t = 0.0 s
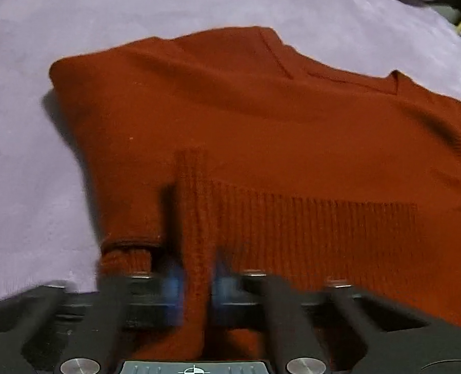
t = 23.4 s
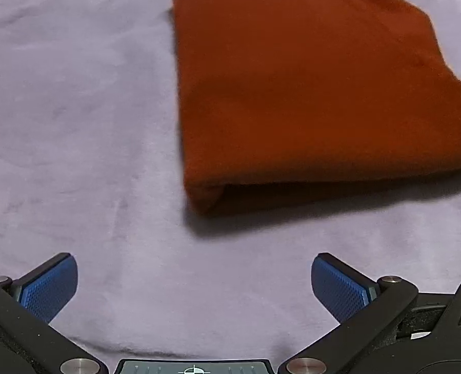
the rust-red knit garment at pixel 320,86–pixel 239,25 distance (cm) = 8
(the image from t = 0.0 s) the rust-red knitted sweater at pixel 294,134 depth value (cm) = 25
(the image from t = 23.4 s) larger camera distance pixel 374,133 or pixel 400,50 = pixel 400,50
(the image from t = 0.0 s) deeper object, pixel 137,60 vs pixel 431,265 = pixel 137,60
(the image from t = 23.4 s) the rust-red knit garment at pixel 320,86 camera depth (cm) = 25
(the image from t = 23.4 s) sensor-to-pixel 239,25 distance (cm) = 27
